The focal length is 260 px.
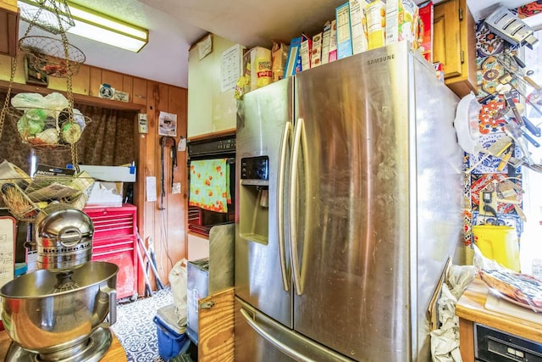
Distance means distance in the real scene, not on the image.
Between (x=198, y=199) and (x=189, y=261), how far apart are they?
46cm

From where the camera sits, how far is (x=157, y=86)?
3.24 meters

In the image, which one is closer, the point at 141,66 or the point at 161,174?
the point at 141,66

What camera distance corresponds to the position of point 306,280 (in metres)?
1.07

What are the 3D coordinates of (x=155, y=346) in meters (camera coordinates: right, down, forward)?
(-1.02, 1.45, 2.26)

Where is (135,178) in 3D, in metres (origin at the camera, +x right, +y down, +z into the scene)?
(-1.65, -0.03, 3.12)

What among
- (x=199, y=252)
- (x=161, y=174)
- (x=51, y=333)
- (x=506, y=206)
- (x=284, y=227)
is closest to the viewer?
(x=51, y=333)

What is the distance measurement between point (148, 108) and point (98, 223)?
4.79 ft

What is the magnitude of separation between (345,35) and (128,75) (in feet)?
9.32

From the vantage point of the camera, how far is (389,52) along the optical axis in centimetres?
86

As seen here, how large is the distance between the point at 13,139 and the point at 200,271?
2467 mm

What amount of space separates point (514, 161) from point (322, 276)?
3.84 ft

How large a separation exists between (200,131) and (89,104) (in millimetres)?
1738

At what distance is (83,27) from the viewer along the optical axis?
188cm

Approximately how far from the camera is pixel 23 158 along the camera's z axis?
8.43 ft

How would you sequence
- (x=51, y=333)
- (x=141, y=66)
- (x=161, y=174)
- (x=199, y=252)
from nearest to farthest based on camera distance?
(x=51, y=333), (x=199, y=252), (x=141, y=66), (x=161, y=174)

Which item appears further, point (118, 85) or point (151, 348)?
point (118, 85)

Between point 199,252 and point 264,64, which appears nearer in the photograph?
point 264,64

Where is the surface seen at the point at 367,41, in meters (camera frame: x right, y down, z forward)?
(0.39, -0.55, 1.03)

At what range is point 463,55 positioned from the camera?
1.19m

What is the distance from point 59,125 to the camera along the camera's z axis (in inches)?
42.7

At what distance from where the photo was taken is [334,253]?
978 millimetres

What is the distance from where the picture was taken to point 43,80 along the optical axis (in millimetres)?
2461
